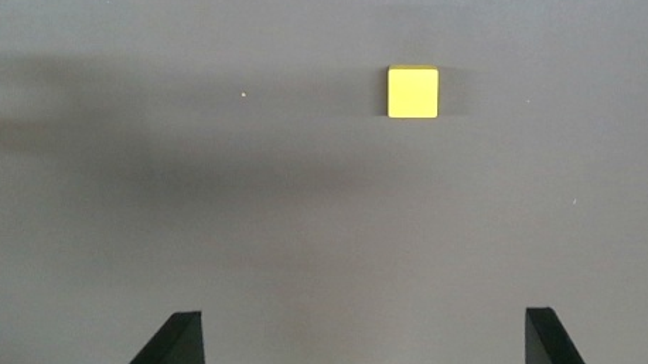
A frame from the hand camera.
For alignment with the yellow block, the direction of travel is right.
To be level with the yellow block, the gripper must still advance 39.3 cm.
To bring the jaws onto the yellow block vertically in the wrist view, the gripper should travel 4.3 cm up.
